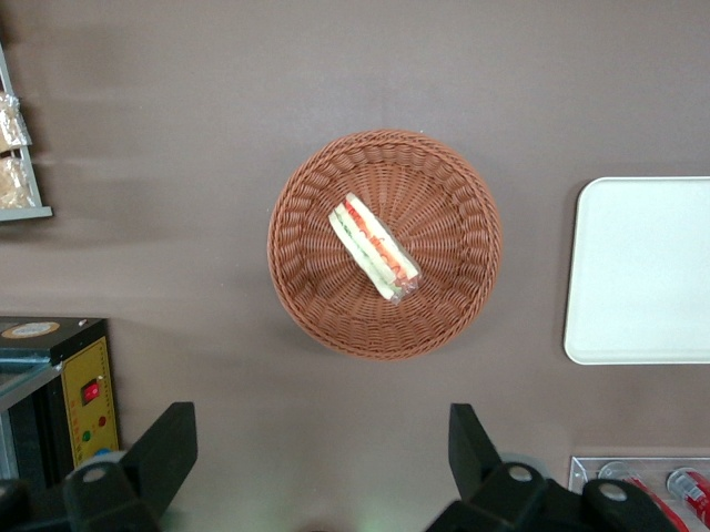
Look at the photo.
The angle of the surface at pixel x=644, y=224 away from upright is 90 deg.
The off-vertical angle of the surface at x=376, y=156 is 28 deg.
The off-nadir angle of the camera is 12 deg.
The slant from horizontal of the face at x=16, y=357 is 17 deg.
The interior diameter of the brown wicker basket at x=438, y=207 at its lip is 27.4 centimetres.
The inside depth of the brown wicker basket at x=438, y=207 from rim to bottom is 4.5 centimetres.
